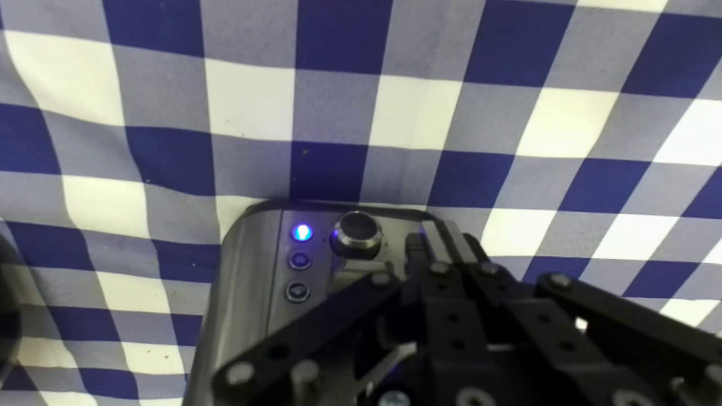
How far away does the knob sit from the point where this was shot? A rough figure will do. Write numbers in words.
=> Twenty-one centimetres.
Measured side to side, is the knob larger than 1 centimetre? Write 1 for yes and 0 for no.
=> 1
